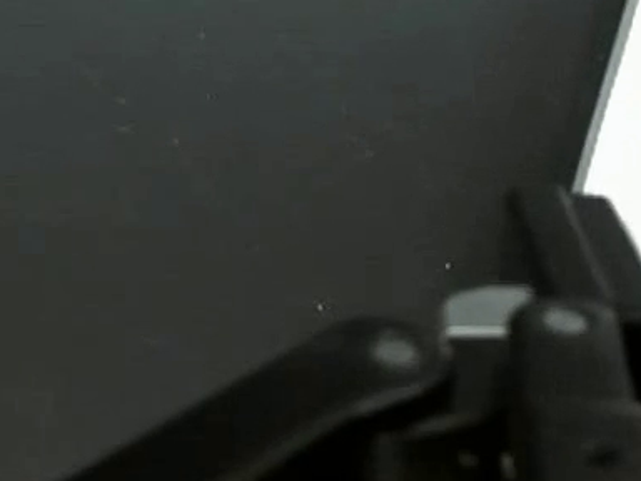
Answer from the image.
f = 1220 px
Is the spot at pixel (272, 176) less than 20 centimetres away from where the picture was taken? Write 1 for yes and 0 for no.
0
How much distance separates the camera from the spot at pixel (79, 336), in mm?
approx. 432 millimetres
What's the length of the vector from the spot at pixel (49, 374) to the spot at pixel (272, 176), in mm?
approx. 121 millimetres
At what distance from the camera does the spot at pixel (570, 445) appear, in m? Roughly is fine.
approx. 0.10 metres
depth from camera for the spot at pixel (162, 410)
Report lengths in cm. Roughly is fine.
approx. 44 centimetres
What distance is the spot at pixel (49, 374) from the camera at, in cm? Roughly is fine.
approx. 44 centimetres
